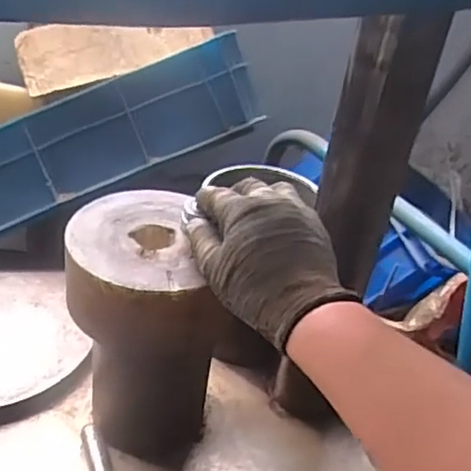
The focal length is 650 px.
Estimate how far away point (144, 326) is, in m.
0.532
